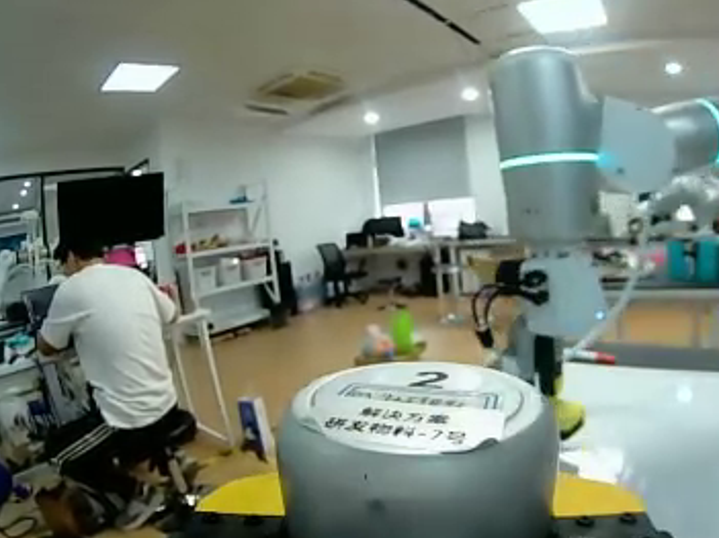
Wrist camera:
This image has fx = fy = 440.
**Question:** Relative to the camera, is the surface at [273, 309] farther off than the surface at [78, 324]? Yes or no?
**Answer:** Yes

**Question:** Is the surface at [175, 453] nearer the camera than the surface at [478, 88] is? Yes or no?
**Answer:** Yes

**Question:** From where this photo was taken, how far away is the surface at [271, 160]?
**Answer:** 538cm

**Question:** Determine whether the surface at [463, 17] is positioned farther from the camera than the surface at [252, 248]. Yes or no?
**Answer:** No

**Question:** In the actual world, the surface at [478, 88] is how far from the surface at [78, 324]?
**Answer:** 451cm

